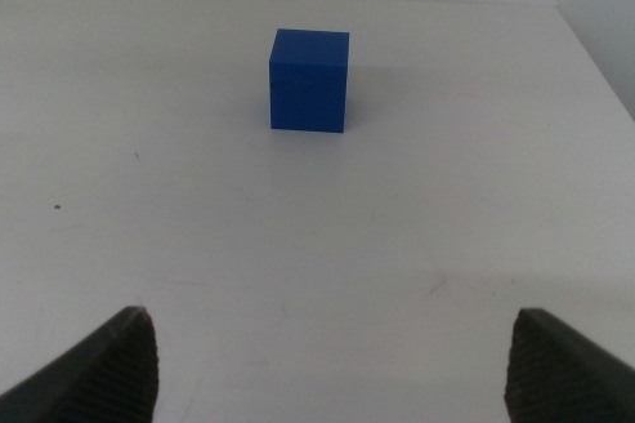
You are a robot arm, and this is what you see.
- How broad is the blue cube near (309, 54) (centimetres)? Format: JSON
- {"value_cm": 5.0}
